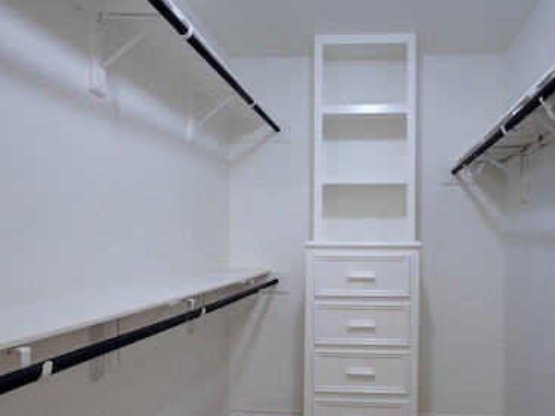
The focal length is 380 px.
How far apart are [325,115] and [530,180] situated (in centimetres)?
118

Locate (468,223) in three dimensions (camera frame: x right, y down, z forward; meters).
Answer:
(1.15, 0.09, 2.08)

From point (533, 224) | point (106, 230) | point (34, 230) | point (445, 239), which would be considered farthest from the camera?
point (445, 239)

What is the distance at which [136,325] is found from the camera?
1430 mm

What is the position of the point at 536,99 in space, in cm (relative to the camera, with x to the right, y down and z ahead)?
(77, -32, 102)

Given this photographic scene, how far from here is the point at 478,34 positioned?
1.98 meters

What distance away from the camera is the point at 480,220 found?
6.76 feet

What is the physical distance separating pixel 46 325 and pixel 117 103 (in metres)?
0.90

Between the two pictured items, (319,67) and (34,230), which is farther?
(319,67)

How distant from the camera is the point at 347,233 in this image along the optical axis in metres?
2.25

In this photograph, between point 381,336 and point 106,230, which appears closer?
point 106,230

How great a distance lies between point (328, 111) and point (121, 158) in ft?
3.64

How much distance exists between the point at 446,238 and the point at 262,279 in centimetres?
115

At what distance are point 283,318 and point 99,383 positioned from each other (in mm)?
1204

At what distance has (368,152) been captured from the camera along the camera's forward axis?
2.30 m

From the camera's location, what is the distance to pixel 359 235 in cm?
223

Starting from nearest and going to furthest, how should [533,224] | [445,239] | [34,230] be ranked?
[34,230]
[533,224]
[445,239]

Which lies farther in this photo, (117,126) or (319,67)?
(319,67)

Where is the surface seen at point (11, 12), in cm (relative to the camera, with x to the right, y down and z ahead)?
(-62, -46, 113)

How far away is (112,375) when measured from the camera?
4.44ft

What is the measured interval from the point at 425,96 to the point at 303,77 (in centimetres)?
76

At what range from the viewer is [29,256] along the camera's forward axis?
1.09 metres

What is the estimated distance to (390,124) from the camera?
7.42 ft
